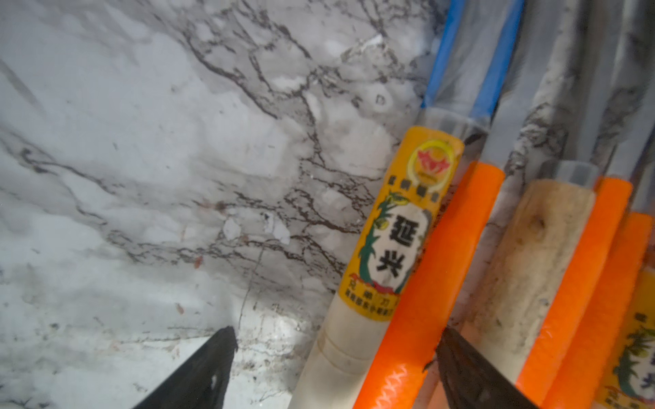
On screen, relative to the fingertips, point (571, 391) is lower.
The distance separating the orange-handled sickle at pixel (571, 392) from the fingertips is 12.2 cm.
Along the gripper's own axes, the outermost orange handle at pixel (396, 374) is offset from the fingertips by 2.7 cm to the right, 1.0 cm down and 0.8 cm back.
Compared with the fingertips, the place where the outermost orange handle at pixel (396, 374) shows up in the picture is lower.
